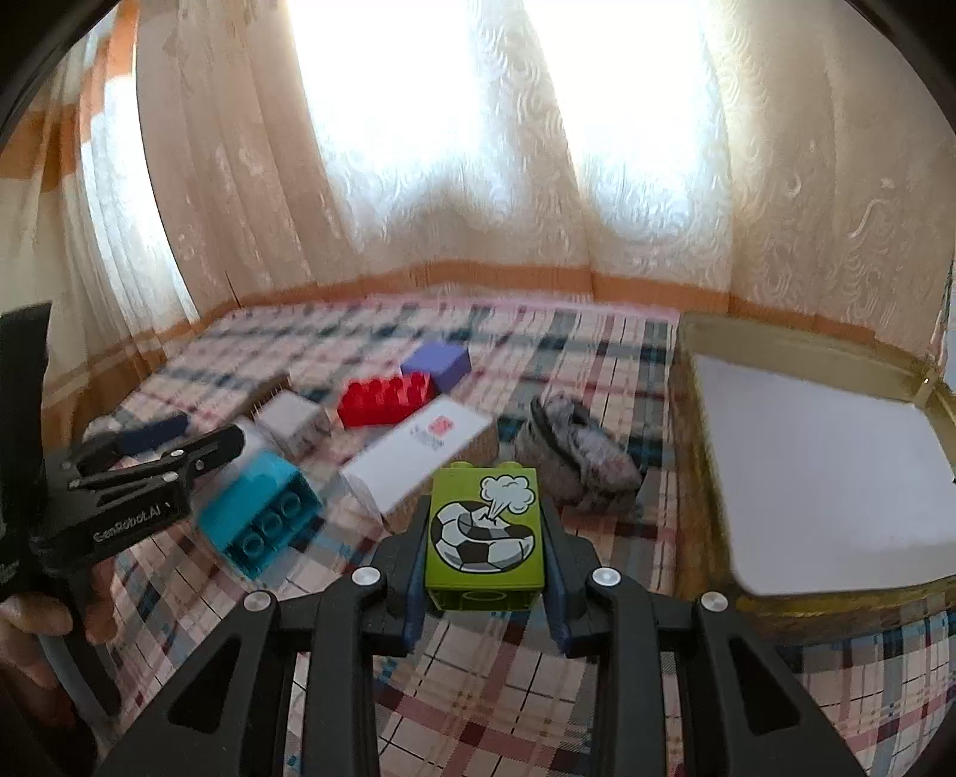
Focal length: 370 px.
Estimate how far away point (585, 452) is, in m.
0.161
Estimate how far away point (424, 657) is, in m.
0.123
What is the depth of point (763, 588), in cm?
11.3
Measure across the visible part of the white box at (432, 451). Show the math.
True span ≈ 7.9 cm
Edges: (362, 505), (484, 413)
Span in the image = sqrt((484 - 362)^2 + (505 - 413)^2) = 153 px
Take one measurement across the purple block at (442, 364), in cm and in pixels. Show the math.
True span ≈ 4.3 cm
Edges: (415, 352), (465, 375)
Span in the image = sqrt((465 - 415)^2 + (375 - 352)^2) = 55 px
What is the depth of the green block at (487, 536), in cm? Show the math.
True span ≈ 3.0 cm
Edges: (428, 536), (541, 536)
Span in the image = 541 - 428 = 113 px
Distance from the camera = focal length * true span / span in the image = 370 * 3.0 / 113 = 9.8 cm
